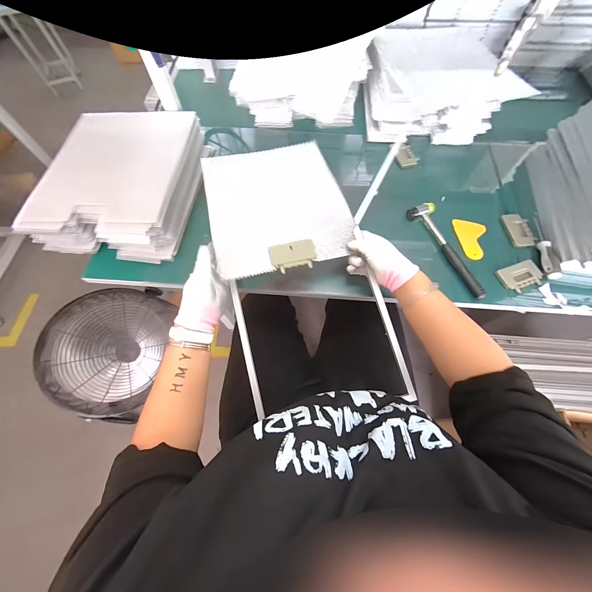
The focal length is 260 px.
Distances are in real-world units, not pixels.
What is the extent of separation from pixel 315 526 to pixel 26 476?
194.0cm

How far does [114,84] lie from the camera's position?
73.84 inches

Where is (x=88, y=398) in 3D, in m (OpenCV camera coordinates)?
(-0.676, 0.333, 0.836)

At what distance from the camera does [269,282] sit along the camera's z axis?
567 mm

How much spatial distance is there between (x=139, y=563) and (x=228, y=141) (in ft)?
3.81

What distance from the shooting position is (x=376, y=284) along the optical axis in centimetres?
48.2

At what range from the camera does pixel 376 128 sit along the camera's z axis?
2.277ft

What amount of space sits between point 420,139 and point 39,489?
92.30 inches

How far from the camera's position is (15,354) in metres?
1.27

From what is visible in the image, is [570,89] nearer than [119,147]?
No

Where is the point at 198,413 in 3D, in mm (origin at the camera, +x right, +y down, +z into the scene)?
(-153, 185, 403)

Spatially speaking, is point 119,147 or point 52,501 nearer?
point 119,147

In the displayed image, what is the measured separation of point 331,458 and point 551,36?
1.29 metres

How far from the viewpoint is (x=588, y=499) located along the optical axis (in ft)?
0.67

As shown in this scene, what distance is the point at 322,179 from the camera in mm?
566

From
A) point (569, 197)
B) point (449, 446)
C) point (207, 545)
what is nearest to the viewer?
point (207, 545)

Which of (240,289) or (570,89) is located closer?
(240,289)

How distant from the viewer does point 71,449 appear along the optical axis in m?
1.47

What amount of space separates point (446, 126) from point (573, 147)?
270 millimetres

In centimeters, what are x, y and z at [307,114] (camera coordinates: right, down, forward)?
(3.3, -50.2, 70.9)

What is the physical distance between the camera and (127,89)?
6.146 feet

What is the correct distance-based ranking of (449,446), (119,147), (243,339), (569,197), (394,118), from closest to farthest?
(449,446) < (243,339) < (569,197) < (119,147) < (394,118)

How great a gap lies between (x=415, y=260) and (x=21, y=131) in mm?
1993
